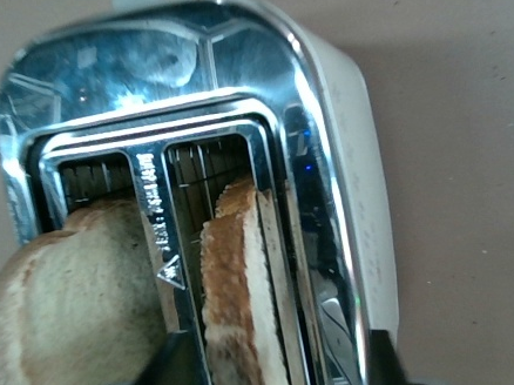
Which way does the slice @ <245, 356> slide in the picture if it's pulled toward the toaster @ <159, 101>, right or left?
(a) right
(b) left
b
A robot computes the horizontal offset from the toaster @ <159, 101> to the slice @ <245, 356> in image pixels, with x increasing rightward. Is that offset negative or positive?
(a) negative
(b) positive
b
If pixels are streamed from the bottom row upward, does the toaster @ <159, 101> arrive after the slice @ <245, 356>?
(a) yes
(b) no
a
Rotating the picture 90 degrees counterclockwise, which would sit farther right, the toaster @ <159, 101> or the slice @ <245, 356>?
(a) the toaster
(b) the slice
b
